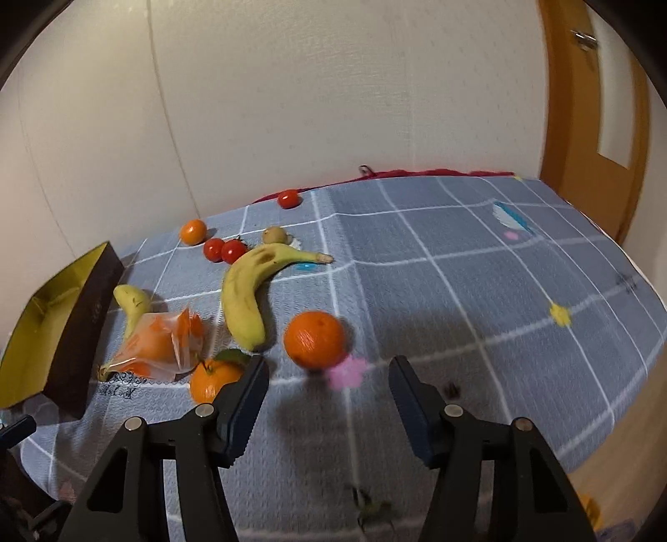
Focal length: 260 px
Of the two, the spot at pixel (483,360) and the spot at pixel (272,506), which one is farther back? Seen from the camera, of the spot at pixel (483,360) and the spot at pixel (272,506) the further one is the spot at pixel (483,360).
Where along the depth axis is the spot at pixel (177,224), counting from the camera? The scene depth at the spot at pixel (177,224) is 42.1 centimeters.
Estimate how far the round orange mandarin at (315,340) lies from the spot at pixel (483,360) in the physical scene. The distance from the spot at pixel (483,360) to the round orange mandarin at (315,340) is 12.3 centimeters.
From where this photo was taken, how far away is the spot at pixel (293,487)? The z-distance from the camera to the spot at pixel (293,487) is 11.6 centimeters.
